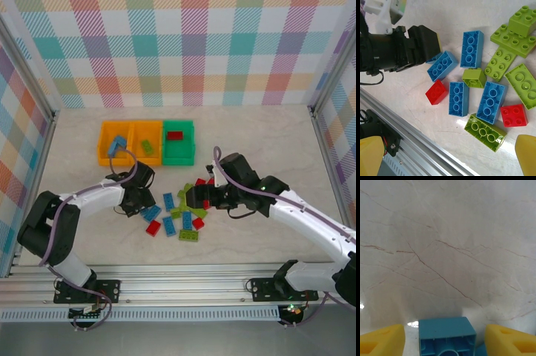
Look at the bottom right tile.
- EE-frame delta to the blue brick located at [446, 330]: 0.1 centimeters to the right, 0.5 centimeters up, 0.3 centimeters back.
